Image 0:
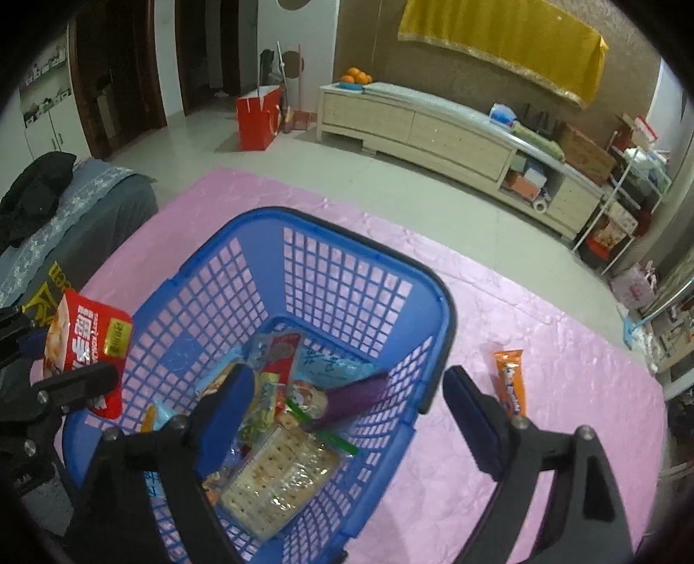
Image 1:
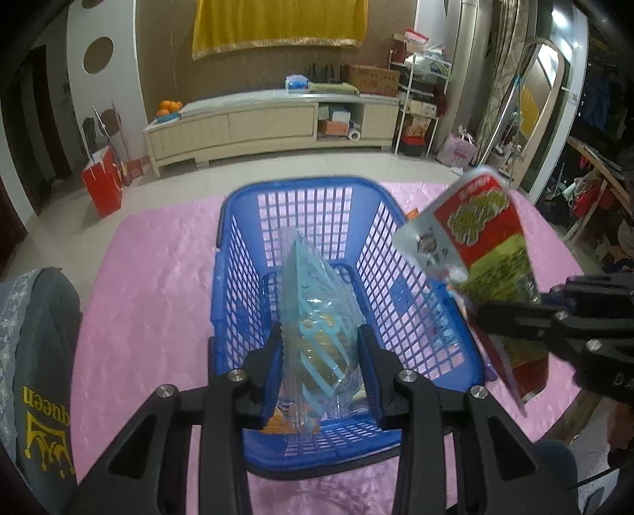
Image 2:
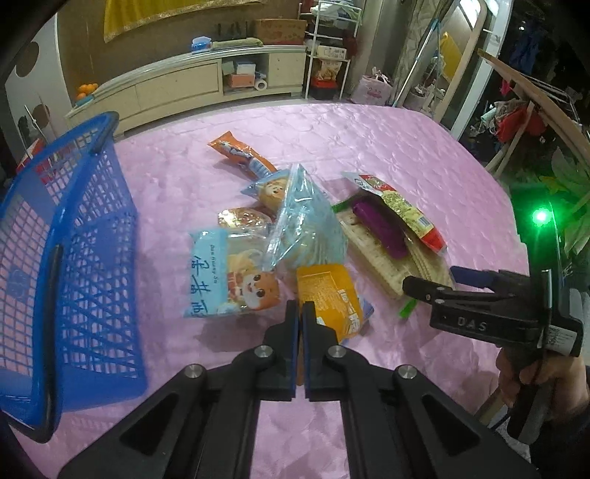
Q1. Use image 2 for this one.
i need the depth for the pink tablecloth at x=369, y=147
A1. It's 331 mm away.

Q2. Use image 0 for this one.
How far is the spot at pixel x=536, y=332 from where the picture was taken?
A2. The depth is 298 mm.

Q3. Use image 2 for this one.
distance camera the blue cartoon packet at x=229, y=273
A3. About 161 mm.

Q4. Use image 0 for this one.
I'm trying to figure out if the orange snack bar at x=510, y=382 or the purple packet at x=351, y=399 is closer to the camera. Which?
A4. The purple packet is in front.

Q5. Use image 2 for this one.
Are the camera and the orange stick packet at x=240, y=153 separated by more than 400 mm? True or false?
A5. false

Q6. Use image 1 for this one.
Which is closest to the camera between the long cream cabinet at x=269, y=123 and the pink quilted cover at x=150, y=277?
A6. The pink quilted cover is closer.

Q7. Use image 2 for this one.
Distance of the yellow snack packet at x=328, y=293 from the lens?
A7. 142 mm.

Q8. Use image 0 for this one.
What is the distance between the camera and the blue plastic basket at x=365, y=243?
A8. 180 mm or so.

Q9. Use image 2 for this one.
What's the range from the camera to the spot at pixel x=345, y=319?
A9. 135 mm.

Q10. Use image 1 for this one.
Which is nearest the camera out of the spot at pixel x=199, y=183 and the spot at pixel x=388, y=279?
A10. That would be the spot at pixel x=388, y=279.

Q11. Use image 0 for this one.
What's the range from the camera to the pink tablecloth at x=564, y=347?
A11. 287 mm, roughly.

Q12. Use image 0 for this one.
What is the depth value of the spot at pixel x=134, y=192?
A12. About 486 mm from the camera.

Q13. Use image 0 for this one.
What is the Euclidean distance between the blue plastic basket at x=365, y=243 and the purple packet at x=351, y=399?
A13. 114 mm or so.

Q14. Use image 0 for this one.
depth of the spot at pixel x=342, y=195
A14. It's 1145 mm away.

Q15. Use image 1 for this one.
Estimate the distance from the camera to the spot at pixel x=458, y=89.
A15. 1206 mm.

